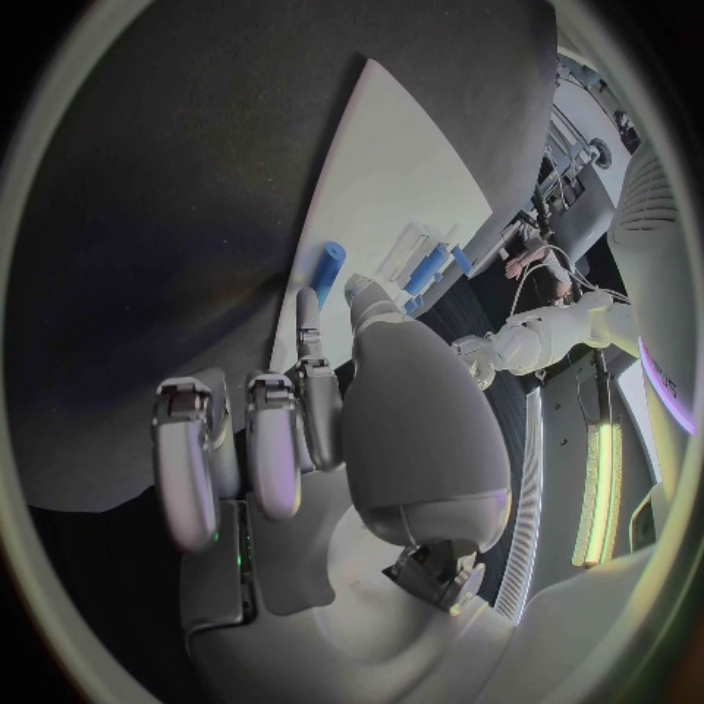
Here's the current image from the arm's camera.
Input: Depth estimate for the point at (436, 258), please. (in centimetres) Round it.
Output: 19 cm
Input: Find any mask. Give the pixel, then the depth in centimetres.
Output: not in view
Input: Range to the point at (376, 197) in centimetres? Round it.
Output: 11 cm
Input: Find a cylinder and give the pixel.
Output: (326, 266)
